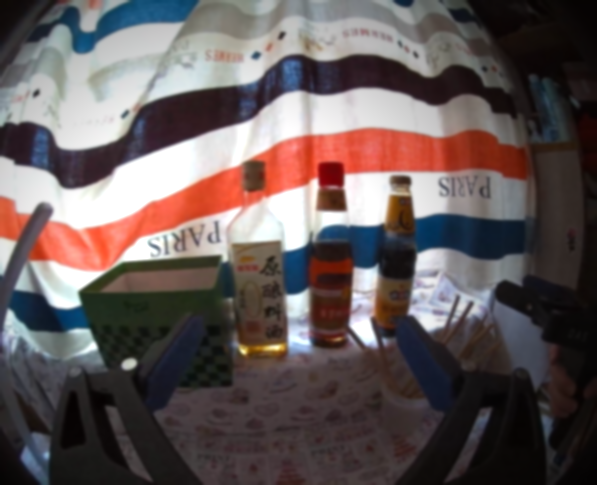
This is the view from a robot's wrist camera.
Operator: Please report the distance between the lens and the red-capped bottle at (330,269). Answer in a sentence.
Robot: The scene depth at the red-capped bottle at (330,269) is 291 millimeters.
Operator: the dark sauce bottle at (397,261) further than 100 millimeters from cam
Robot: yes
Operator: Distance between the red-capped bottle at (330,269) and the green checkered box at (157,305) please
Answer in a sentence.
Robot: distance from the red-capped bottle at (330,269) to the green checkered box at (157,305) is roughly 209 millimeters
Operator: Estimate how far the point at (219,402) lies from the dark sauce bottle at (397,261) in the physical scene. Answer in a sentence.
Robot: The dark sauce bottle at (397,261) and the point at (219,402) sit about 323 millimeters from each other.
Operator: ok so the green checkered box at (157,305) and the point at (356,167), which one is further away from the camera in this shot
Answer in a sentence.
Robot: Ranking the green checkered box at (157,305) and the point at (356,167) by depth, the farther comes out as the point at (356,167).
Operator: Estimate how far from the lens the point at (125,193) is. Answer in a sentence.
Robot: The distance from the camera to the point at (125,193) is 215 millimeters.
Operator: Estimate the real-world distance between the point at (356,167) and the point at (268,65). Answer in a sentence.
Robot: The point at (356,167) and the point at (268,65) sit about 207 millimeters from each other.
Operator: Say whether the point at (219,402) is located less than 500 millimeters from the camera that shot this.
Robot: yes
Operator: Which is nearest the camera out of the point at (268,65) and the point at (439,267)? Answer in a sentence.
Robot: Of the point at (268,65) and the point at (439,267), nearest the camera position is the point at (268,65).
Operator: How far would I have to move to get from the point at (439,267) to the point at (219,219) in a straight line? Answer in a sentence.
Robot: Between the point at (439,267) and the point at (219,219), the distance is 402 millimeters.
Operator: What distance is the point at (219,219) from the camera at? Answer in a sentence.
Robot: The point at (219,219) is at a depth of 334 millimeters.
